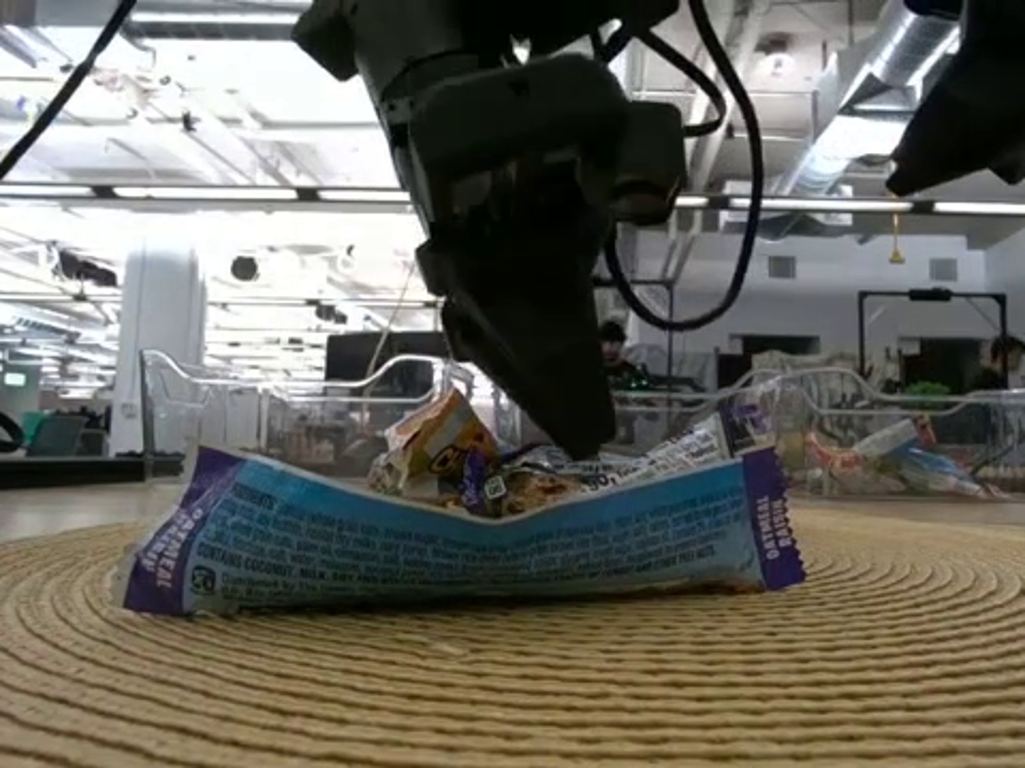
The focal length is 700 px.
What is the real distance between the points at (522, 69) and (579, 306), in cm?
7.9
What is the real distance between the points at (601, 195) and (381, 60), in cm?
9.8
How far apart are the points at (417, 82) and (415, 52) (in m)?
0.012
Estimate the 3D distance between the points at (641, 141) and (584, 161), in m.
0.024
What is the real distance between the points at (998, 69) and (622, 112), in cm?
22.2
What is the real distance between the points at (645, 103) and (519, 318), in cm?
10.6
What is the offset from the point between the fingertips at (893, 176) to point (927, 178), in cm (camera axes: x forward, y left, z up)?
0.7, -2.0, 0.1
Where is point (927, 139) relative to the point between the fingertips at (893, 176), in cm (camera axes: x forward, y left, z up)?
-2.1, -0.7, 1.0
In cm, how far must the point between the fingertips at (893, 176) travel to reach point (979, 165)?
4.9
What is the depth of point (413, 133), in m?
0.183
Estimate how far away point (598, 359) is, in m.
0.241
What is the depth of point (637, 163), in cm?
26.6
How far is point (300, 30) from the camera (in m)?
0.285
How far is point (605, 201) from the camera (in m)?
0.294
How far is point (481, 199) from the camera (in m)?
0.248
